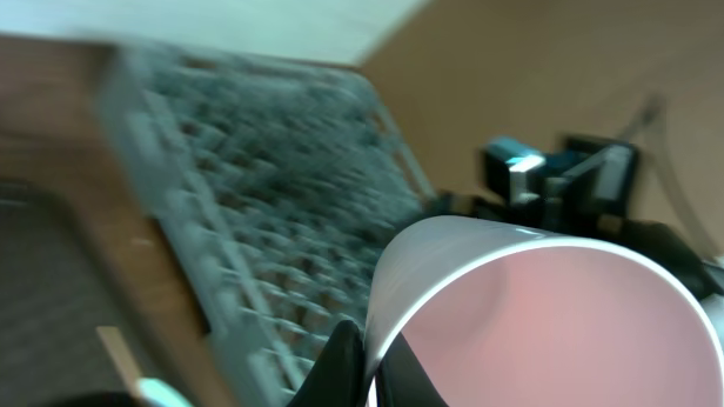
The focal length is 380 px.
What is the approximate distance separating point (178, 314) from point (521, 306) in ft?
1.263

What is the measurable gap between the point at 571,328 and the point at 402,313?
70 millimetres

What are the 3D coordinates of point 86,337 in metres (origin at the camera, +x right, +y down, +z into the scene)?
(-0.245, 0.118, 0.339)

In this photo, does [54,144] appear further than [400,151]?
No

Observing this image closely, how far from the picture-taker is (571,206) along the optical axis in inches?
12.47

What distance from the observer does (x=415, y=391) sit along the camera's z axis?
6.0 centimetres

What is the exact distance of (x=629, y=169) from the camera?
0.308 m

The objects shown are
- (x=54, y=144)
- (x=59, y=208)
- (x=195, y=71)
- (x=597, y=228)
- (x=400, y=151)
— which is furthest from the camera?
(x=400, y=151)

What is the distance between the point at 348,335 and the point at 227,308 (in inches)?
13.62

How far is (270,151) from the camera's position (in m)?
0.604

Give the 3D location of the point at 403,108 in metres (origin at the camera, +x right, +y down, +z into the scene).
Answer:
(0.108, -0.244, 0.986)

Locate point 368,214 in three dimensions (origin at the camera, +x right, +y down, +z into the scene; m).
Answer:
(0.013, 0.021, 0.726)

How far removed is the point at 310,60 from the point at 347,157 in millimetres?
277

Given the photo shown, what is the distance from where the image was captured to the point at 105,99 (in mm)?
430

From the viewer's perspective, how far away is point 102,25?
47.2 cm

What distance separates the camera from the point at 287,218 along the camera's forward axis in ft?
1.866

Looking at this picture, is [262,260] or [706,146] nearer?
[262,260]

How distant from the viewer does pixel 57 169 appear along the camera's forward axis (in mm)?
388

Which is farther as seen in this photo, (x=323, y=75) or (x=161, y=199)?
(x=323, y=75)

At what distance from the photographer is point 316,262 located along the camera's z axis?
57.2cm

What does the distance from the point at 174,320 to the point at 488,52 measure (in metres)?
0.812

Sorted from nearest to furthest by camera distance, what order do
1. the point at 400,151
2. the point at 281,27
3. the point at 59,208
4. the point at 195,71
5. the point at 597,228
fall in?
the point at 597,228 → the point at 59,208 → the point at 195,71 → the point at 281,27 → the point at 400,151

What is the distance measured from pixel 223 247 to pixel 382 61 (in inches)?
29.15
